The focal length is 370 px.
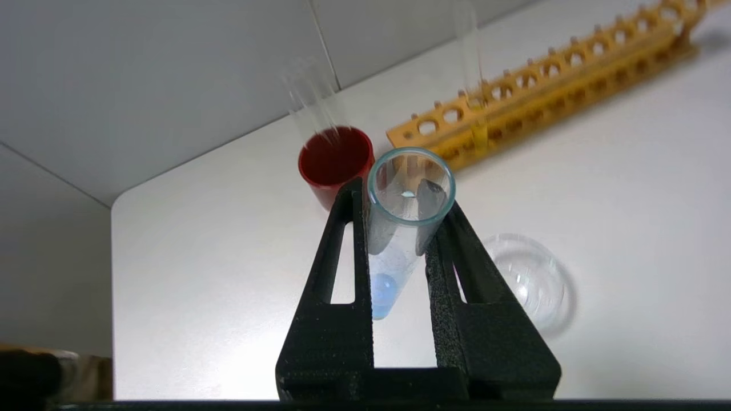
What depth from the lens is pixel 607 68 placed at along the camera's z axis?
43.5cm

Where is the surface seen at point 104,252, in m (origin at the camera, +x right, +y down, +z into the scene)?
(-0.471, 0.091, 0.668)

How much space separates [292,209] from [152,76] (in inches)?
9.23

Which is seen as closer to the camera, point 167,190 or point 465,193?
point 465,193

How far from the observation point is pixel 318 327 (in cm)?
7.7

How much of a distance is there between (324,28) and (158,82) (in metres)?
0.22

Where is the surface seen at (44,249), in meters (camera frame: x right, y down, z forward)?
(-0.530, 0.078, 0.609)

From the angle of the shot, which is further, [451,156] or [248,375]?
[451,156]

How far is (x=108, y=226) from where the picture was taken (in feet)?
2.03

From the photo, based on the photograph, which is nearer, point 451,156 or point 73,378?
point 451,156

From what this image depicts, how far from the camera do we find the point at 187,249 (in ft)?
1.59

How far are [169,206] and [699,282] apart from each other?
2.042 feet

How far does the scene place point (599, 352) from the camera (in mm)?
328

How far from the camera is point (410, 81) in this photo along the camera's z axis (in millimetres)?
546

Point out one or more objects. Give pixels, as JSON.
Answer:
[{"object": "tube", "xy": [400, 228]}]

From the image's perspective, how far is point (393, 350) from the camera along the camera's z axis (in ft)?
1.21

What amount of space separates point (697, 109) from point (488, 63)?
0.821 ft

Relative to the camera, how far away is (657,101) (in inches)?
17.27
